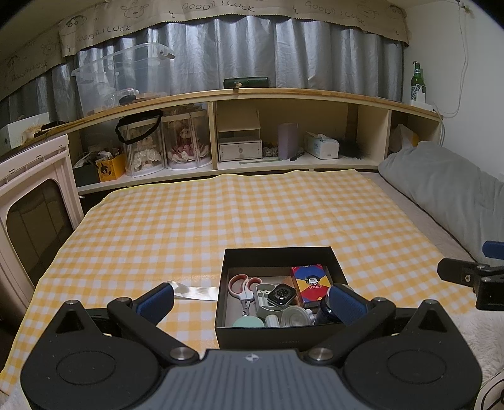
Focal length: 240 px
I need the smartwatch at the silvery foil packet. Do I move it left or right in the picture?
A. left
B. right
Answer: A.
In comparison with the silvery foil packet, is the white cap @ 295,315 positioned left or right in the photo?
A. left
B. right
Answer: B.
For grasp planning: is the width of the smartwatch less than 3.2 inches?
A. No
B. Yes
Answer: B.
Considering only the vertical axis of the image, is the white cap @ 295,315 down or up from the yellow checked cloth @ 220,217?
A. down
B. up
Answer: A.
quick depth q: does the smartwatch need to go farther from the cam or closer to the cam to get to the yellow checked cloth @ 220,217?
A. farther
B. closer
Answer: A.
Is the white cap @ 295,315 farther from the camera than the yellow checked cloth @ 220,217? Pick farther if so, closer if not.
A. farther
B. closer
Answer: B.
